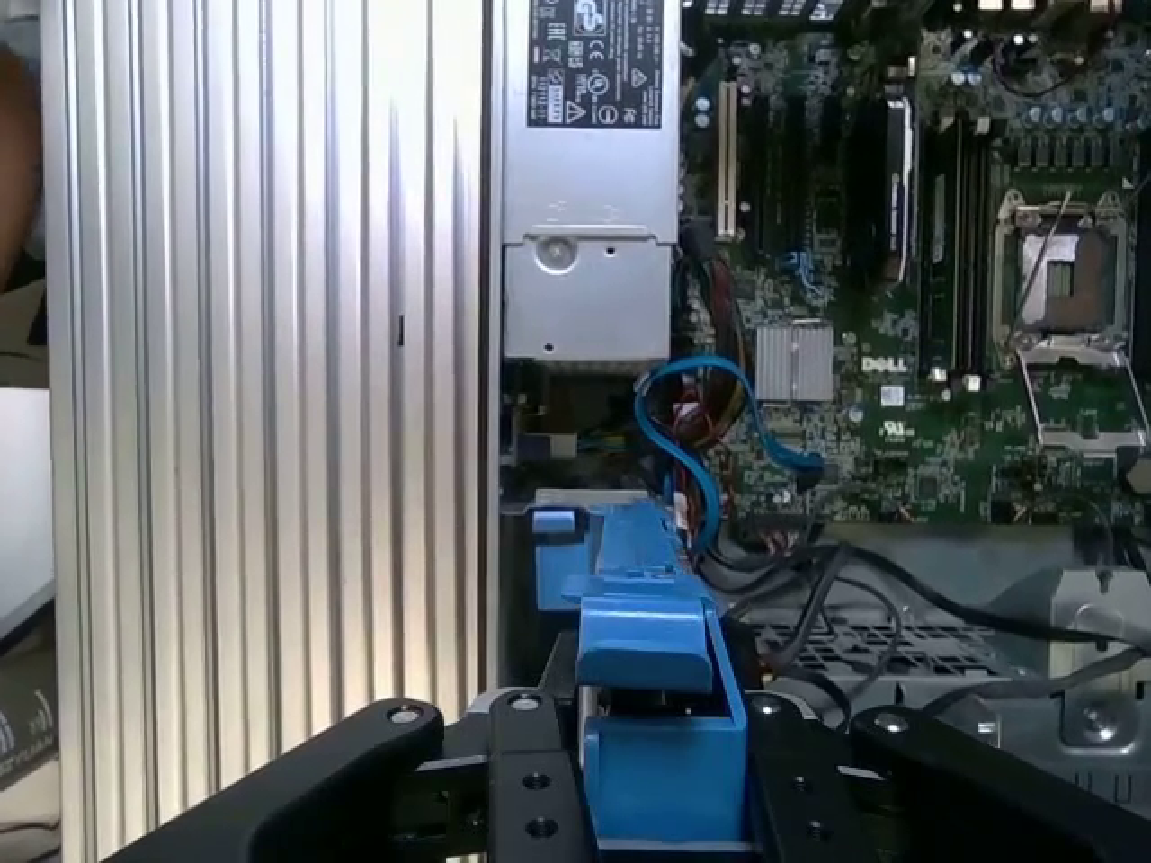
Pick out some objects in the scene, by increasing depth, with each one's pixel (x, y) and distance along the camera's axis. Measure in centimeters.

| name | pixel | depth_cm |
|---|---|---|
| silver power supply | [592, 103] | 26.1 |
| black cable | [1047, 687] | 29.7 |
| black cable | [822, 682] | 33.6 |
| black cable | [973, 615] | 38.2 |
| green motherboard | [943, 240] | 38.7 |
| blue cable | [794, 461] | 40.9 |
| black cable | [749, 563] | 40.9 |
| black cable | [788, 578] | 42.1 |
| black cable | [767, 578] | 42.1 |

